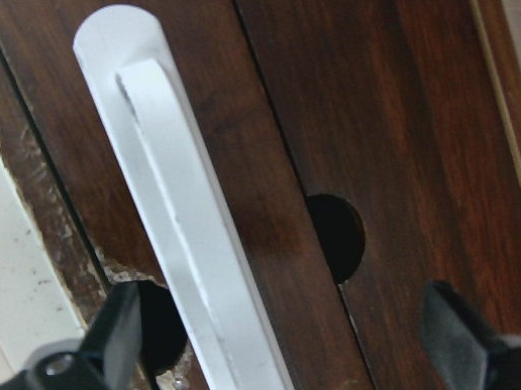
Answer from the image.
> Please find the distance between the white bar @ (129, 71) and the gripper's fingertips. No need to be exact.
About 8 centimeters.
